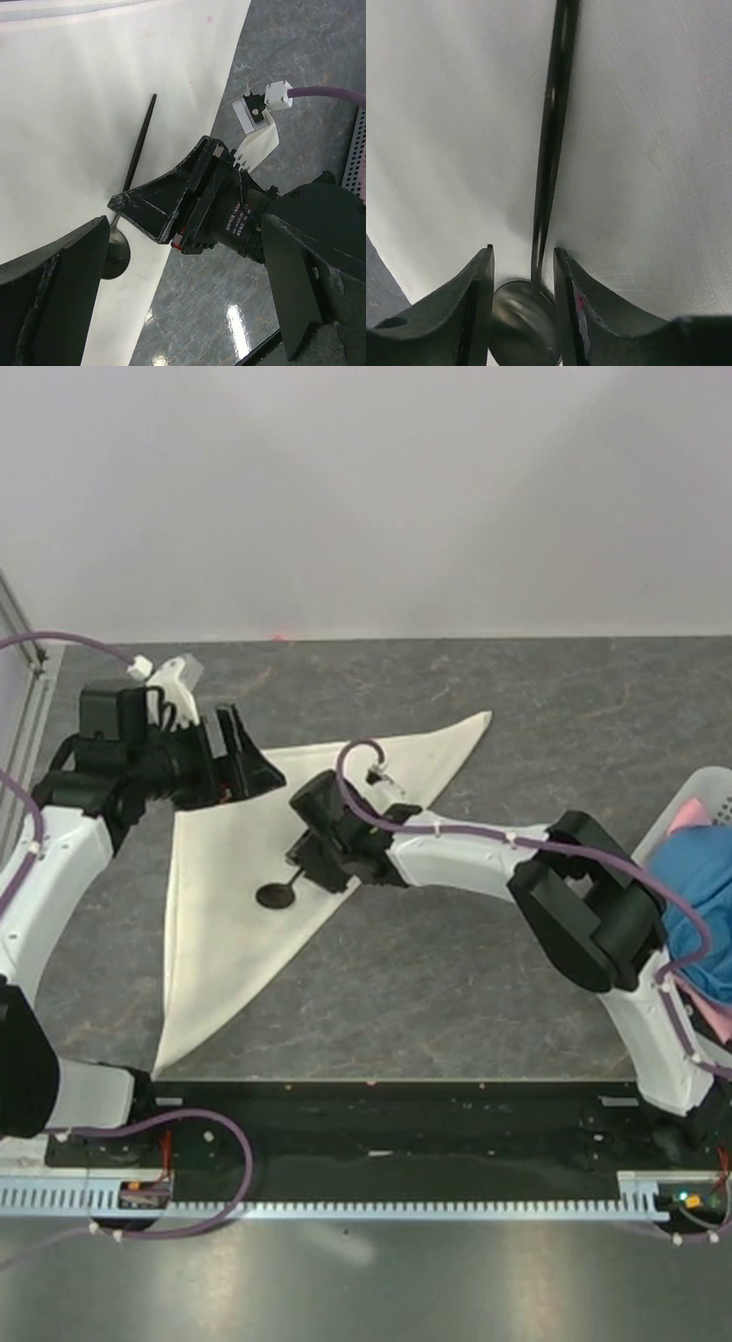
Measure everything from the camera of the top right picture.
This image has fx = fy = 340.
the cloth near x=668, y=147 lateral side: Right.
